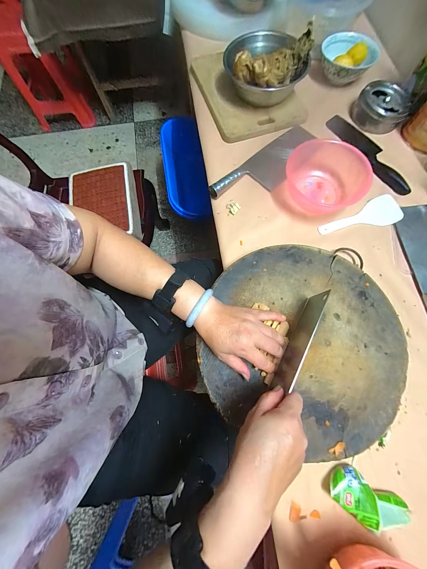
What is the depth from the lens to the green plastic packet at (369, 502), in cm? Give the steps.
Edge pixels: (329, 473), (408, 523)
Physical span across the view ≈ 14.6 cm
Span in the image = √((408 - 329)² + (523 - 473)²) = 93 px
Focal length ≈ 210 px
Depth = focal length · physical span / span in the image = 210 · 14.6 / 93 = 33.0 cm
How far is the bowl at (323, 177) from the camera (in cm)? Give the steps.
Edge pixels: (285, 177), (373, 177)
Physical span across the view ≈ 19.9 cm
Span in the image = 373 - 285 = 88 px
Depth = focal length · physical span / span in the image = 210 · 19.9 / 88 = 47.5 cm
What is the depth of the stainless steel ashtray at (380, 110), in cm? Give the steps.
Edge pixels: (349, 108), (410, 108)
Physical span across the view ≈ 15.7 cm
Span in the image = 410 - 349 = 61 px
Depth = focal length · physical span / span in the image = 210 · 15.7 / 61 = 54.0 cm
